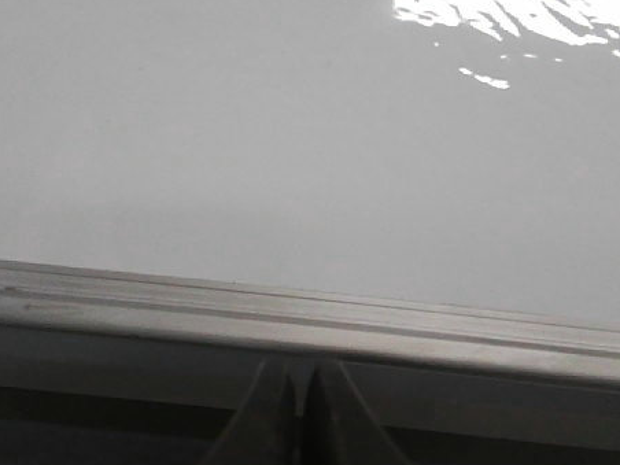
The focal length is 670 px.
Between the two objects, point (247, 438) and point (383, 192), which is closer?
point (247, 438)

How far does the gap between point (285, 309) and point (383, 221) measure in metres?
0.043

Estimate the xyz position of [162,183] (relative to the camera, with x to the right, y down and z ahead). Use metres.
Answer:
(-0.049, -0.016, 0.222)

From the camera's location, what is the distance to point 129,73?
225 millimetres

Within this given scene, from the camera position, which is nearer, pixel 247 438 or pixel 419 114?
pixel 247 438

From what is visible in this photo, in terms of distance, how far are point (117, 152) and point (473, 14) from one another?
0.127 m

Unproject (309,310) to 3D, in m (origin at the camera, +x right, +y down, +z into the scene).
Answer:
(0.000, 0.025, 0.218)

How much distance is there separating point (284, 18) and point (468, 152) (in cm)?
7.6

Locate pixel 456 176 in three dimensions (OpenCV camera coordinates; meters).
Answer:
(0.048, -0.018, 0.221)

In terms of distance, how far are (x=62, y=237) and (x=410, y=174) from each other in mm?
116

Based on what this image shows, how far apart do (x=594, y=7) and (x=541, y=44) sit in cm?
2.2

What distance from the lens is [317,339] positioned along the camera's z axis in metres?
0.211

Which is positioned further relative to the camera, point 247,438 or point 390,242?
point 390,242

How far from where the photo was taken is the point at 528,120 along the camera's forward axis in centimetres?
22.2

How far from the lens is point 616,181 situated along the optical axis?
220mm

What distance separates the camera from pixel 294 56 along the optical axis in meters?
0.225

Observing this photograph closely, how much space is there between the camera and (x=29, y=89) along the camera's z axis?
8.85 inches

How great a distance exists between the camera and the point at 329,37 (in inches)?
8.85

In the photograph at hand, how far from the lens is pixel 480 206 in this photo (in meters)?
0.220

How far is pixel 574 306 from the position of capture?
21.7cm

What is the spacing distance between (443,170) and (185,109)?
88 millimetres
